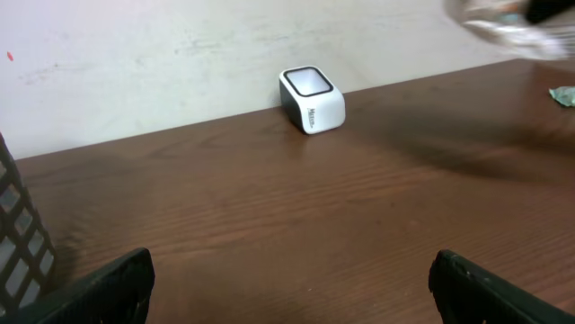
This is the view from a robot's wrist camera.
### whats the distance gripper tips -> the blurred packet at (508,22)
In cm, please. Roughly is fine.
Measured at the fingertips, my distance to the blurred packet at (508,22) is 28 cm.

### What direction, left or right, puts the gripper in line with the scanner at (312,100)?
The side of the gripper that the scanner at (312,100) is on is the right.

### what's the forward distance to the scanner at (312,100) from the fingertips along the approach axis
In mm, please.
The forward offset of the scanner at (312,100) from the gripper's fingertips along the approach axis is 420 mm.

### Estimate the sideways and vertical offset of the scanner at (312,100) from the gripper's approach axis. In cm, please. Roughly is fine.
To center the scanner at (312,100) on the tool axis, the gripper moves 4 cm right and 5 cm down.

